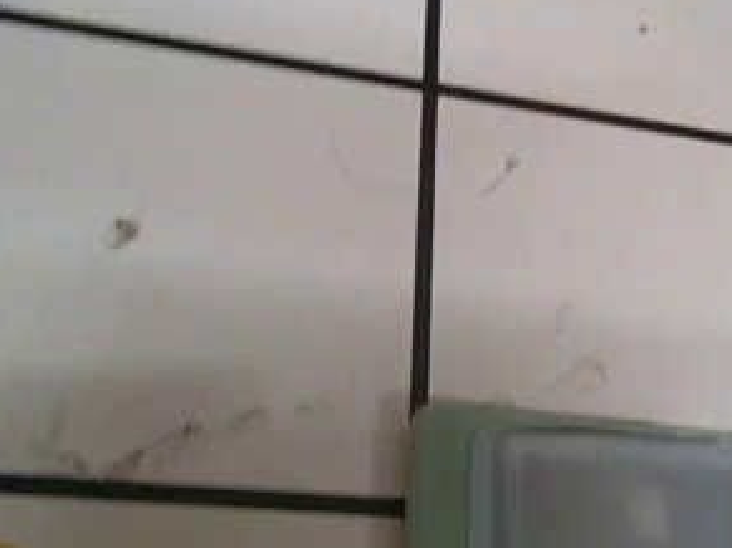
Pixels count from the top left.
Along the camera's viewing axis, the spot at (602, 89) is 10 inches out.
Along the camera's viewing axis, the spot at (620, 302) is 9 inches out.
Along the camera's viewing axis, the spot at (710, 247) is 9 inches out.
Along the camera's viewing axis, the spot at (642, 275) is 9 inches out.
Along the camera's viewing axis, the spot at (526, 235) is 9 inches out.
